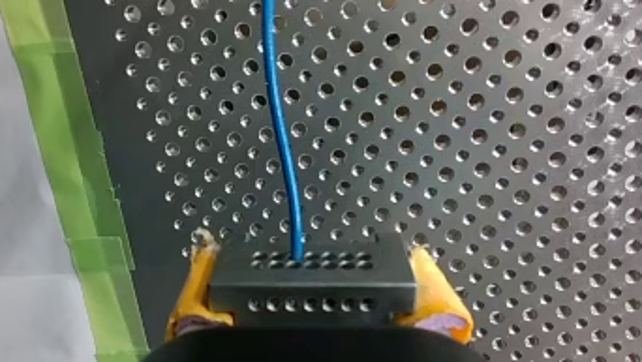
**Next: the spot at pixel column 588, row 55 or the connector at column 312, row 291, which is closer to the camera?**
the connector at column 312, row 291

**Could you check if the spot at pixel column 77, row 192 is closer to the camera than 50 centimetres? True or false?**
true

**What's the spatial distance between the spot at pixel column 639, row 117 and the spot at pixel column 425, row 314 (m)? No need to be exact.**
approximately 0.26 metres

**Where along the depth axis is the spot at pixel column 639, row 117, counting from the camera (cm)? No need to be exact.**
approximately 31 centimetres

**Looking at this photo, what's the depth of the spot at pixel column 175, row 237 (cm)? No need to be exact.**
approximately 37 centimetres

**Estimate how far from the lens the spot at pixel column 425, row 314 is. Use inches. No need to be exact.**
approximately 4 inches

